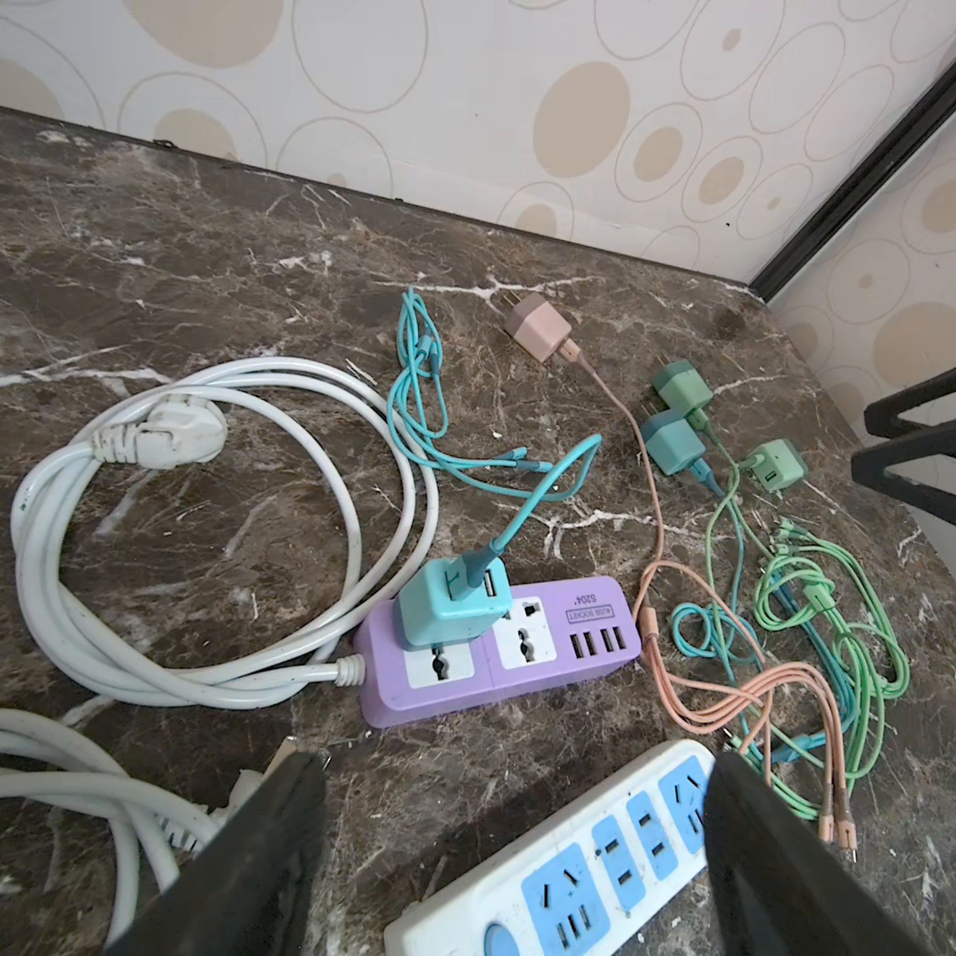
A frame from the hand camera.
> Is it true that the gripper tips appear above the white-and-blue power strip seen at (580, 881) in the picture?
Yes.
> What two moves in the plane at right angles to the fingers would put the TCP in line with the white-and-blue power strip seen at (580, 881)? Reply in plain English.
You point straight at the white-and-blue power strip seen at (580, 881) after moving 32 mm to the right and 169 mm down.
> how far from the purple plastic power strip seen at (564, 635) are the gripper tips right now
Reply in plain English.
From the end effector fingertips to the purple plastic power strip seen at (564, 635) it is 207 mm.
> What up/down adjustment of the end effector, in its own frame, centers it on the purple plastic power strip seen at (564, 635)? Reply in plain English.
The TCP, moving up or down in the gripper's own frame to center on the purple plastic power strip seen at (564, 635), needs to go 118 mm down.
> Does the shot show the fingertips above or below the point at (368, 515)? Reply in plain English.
The fingertips appear below the point at (368, 515) in the shot.
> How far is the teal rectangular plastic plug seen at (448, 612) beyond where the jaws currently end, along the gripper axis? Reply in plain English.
Along the tool axis, the teal rectangular plastic plug seen at (448, 612) sits beyond the tool tip by 115 mm.
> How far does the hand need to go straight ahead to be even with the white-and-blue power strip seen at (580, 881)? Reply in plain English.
Counting only the direction the gripper points, the white-and-blue power strip seen at (580, 881) is ahead of the jaw tips by 76 mm.
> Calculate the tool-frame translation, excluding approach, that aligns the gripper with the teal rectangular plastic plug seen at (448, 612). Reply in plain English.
In the end effector's frame, pointing the fingers straight at the teal rectangular plastic plug seen at (448, 612) calls for a shift of 24 mm to the left and 59 mm down.
